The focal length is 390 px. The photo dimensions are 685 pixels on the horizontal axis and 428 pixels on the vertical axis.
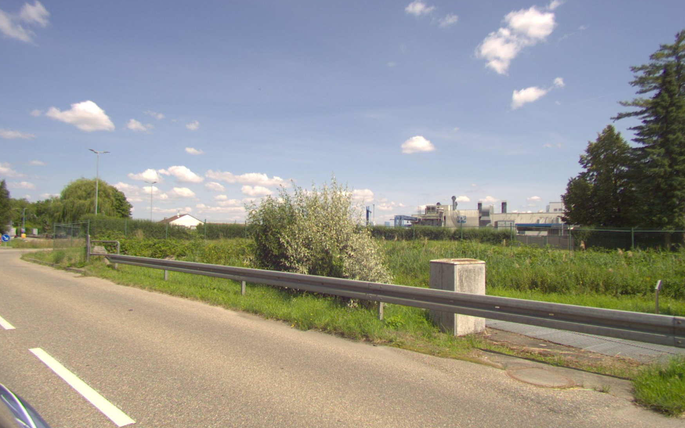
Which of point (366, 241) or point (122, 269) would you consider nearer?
point (366, 241)

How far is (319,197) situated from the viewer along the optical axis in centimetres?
930

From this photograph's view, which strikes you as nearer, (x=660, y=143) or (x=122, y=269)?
(x=122, y=269)

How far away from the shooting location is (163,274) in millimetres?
12879

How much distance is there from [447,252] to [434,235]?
55.5 feet

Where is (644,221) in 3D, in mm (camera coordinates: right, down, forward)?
(22950, 552, 30125)

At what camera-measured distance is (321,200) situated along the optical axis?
9.67 m

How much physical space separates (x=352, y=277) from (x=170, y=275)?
7.75 m

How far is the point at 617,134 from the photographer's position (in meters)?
38.7

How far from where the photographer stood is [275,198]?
1033 cm

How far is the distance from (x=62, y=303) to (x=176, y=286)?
3049mm

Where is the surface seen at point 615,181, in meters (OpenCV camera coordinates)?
(26.76, -3.10, 38.92)

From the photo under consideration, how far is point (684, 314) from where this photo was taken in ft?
27.0

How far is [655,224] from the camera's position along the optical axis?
2938cm

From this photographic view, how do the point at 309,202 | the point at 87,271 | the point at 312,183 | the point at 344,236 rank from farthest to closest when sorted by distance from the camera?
the point at 87,271 → the point at 309,202 → the point at 312,183 → the point at 344,236

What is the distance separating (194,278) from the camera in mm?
11631

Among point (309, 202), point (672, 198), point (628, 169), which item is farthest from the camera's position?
point (628, 169)

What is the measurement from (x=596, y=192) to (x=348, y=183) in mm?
37208

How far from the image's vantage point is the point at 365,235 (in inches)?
358

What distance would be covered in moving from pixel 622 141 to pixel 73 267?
4551 cm

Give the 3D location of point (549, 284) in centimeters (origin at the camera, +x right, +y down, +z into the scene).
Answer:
(818, 271, 1557)

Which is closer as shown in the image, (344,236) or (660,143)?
(344,236)

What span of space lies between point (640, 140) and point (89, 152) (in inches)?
2013
